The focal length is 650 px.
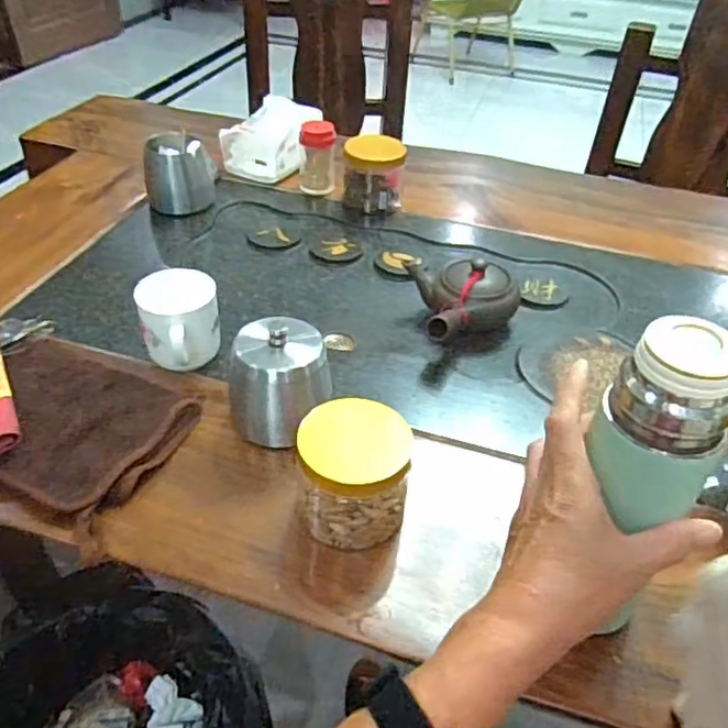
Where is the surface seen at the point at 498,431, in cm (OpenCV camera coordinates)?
(12.3, 6.2, 59.6)

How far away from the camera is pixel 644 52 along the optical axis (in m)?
1.368

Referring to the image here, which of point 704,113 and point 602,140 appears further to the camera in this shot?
point 602,140

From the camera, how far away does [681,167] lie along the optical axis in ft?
4.681

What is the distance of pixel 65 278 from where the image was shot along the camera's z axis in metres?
0.752

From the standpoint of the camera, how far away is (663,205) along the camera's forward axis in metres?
0.941

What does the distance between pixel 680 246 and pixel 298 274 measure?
0.516 metres

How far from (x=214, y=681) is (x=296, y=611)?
1.134 ft

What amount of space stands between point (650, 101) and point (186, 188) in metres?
1.066

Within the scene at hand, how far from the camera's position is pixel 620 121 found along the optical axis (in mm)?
1456

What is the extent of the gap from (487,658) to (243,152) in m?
0.778

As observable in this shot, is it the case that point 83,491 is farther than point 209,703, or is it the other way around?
point 209,703

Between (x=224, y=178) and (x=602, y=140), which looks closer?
(x=224, y=178)

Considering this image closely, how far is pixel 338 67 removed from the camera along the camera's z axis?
1.624m

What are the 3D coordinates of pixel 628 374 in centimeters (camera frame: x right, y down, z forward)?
(14.0, 0.6, 34.5)

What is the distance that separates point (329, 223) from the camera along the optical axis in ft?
2.840

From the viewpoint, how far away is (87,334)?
666 millimetres

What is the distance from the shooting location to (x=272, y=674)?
109.7cm

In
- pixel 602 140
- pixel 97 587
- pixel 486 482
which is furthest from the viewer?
pixel 602 140

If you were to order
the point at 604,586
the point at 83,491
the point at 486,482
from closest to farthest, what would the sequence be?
the point at 604,586, the point at 83,491, the point at 486,482

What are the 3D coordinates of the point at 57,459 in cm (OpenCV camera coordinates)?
(-24.1, 7.5, 51.5)

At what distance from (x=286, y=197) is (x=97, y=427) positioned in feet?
1.616

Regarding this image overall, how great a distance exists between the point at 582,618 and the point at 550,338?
0.413 metres
